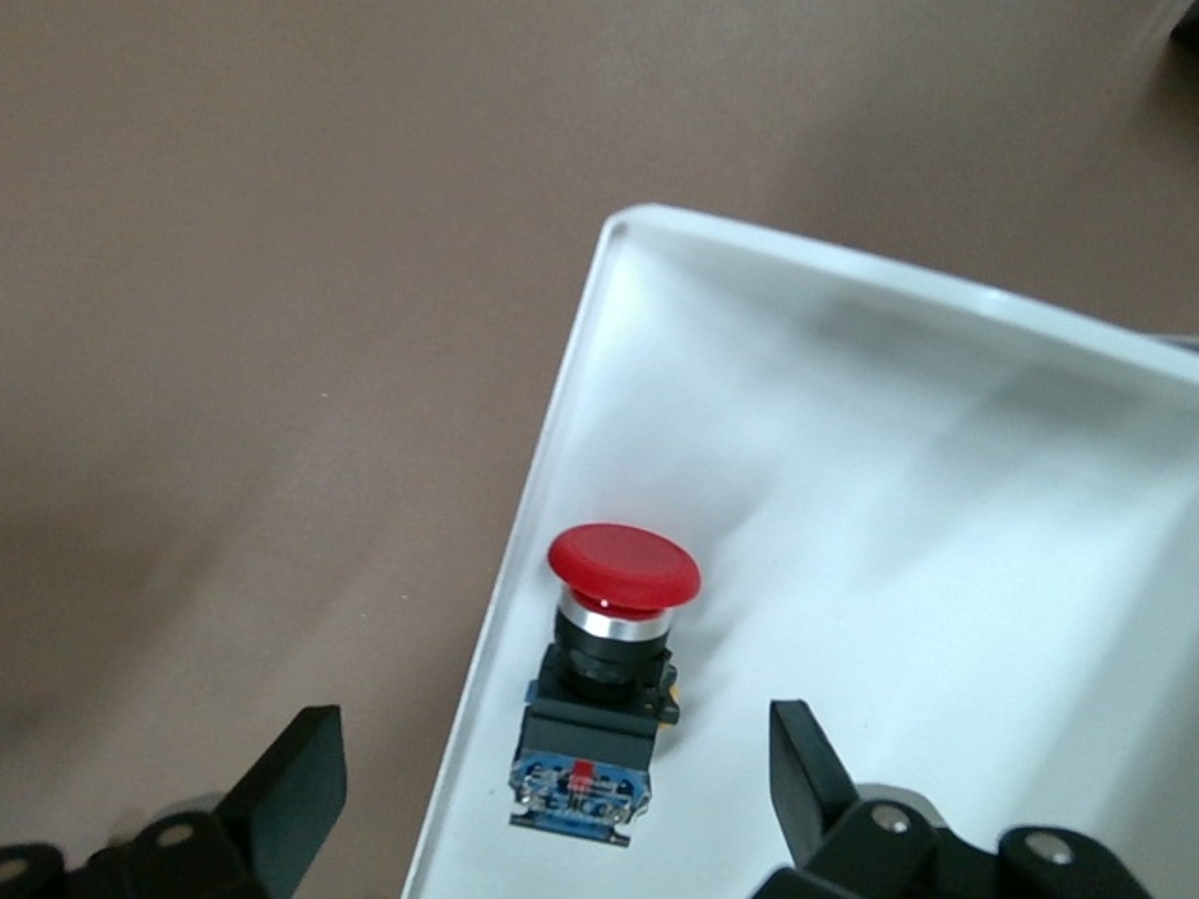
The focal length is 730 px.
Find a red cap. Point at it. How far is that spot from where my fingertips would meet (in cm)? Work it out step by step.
Where the fingertips would meet: at (556, 716), depth ≈ 16.4 cm
Red cap: at (626, 572), depth ≈ 17.8 cm
Forward = object depth − fingertip depth = 17.8 − 16.4 = 1.4 cm
Right of the fingertips ≈ 1.6 cm
Down from the fingertips ≈ -3.0 cm
Distance = √(forward² + right² + down²) = √(1.4² + 1.6² + (-3.0)²) = 3.7 cm
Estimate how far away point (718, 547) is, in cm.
21.3
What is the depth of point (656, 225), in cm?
18.1
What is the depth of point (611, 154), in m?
0.32
